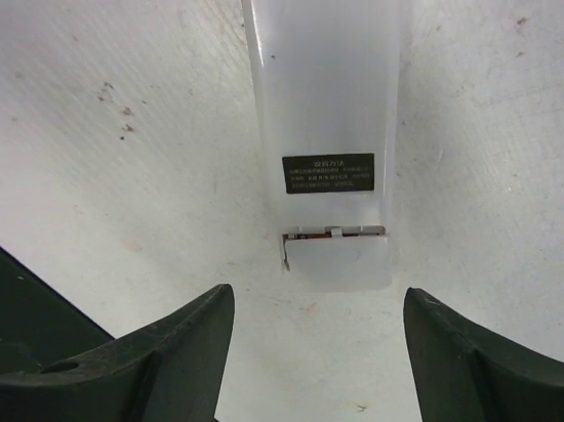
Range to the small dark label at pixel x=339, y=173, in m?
0.165 meters

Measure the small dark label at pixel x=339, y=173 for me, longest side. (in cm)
3.6 centimeters

